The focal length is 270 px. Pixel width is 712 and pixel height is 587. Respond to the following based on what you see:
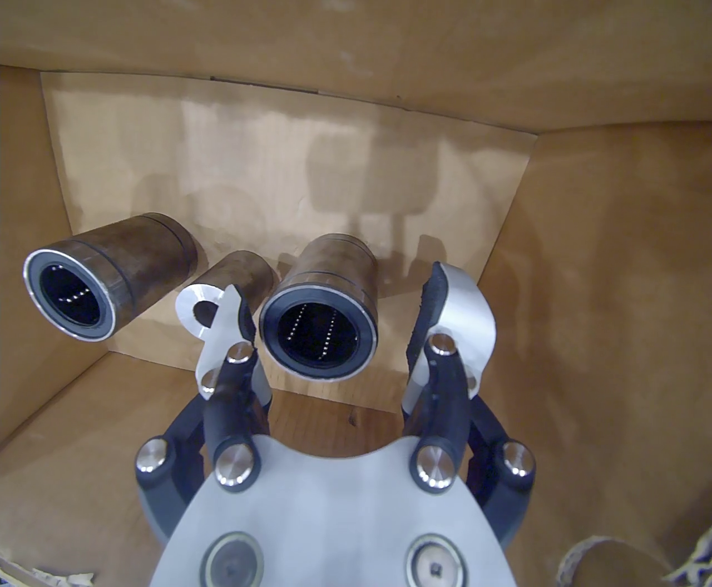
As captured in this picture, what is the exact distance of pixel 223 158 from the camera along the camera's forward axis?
0.149 metres

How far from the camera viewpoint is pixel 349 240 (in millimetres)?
153

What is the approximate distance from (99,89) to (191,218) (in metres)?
0.086

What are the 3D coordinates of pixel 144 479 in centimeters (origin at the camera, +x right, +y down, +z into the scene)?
(-5.1, 5.0, 6.3)

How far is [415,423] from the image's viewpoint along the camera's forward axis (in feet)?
0.228

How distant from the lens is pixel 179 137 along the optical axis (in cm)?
14.6

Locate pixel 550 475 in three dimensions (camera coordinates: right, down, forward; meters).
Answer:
(0.071, 0.066, 0.083)

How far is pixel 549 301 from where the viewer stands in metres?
0.103

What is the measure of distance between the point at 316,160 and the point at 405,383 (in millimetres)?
175

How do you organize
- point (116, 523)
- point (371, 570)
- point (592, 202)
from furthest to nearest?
1. point (116, 523)
2. point (592, 202)
3. point (371, 570)

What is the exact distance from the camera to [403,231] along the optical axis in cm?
15.7

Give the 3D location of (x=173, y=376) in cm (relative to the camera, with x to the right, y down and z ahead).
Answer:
(-14.6, 8.0, 22.2)

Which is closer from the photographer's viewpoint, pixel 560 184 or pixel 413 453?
pixel 413 453

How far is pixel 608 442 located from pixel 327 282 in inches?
3.99

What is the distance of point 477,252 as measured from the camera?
0.518ft

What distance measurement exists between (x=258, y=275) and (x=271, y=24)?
122 millimetres

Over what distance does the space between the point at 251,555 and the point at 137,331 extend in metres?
0.232

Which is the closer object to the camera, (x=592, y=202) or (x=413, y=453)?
(x=413, y=453)

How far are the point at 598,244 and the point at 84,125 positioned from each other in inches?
10.41

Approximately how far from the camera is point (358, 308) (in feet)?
0.345

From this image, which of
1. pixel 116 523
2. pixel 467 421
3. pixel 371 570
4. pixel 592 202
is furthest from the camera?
pixel 116 523

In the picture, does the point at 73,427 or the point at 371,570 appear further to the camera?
the point at 73,427

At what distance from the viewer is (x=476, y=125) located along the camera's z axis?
12.8cm
